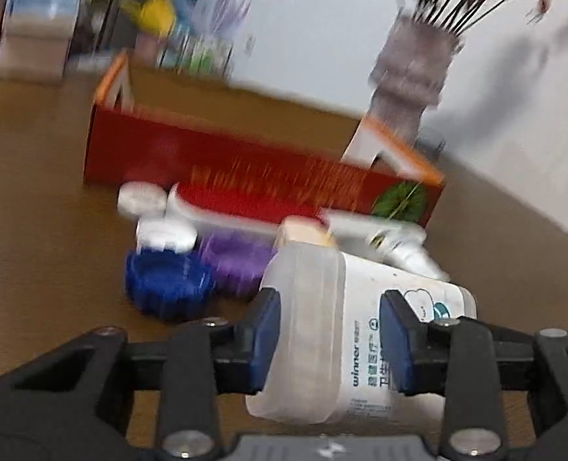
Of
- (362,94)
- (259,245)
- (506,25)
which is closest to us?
(259,245)

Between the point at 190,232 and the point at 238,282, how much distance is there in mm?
57

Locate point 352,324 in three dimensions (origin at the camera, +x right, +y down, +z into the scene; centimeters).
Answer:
(2.1, 3.0, 15.4)

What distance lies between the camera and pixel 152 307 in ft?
0.877

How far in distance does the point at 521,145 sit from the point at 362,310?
0.816m

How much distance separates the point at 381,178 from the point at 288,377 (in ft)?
1.025

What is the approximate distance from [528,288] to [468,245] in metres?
0.089

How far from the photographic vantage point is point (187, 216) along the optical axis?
0.344 meters

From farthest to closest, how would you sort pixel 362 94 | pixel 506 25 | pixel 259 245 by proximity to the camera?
pixel 362 94
pixel 506 25
pixel 259 245

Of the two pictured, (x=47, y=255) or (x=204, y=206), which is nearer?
(x=47, y=255)

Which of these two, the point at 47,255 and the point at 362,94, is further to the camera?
the point at 362,94

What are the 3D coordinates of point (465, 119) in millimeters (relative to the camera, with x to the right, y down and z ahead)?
(379, -231, 959)

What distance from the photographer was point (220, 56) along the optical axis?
7.150 feet

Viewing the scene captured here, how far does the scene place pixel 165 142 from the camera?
0.380 metres

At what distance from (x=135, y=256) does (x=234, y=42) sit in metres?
2.133

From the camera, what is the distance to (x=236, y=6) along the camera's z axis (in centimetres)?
227.3

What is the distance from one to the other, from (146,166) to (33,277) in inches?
6.04

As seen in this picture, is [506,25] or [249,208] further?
[506,25]

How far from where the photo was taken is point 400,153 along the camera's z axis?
0.535 m

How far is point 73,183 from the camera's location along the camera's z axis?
37.6cm

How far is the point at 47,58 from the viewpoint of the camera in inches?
22.57

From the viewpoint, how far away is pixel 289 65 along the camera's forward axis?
1.691 meters

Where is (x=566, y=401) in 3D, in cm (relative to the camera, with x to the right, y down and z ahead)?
(4.5, 2.9, 6.7)
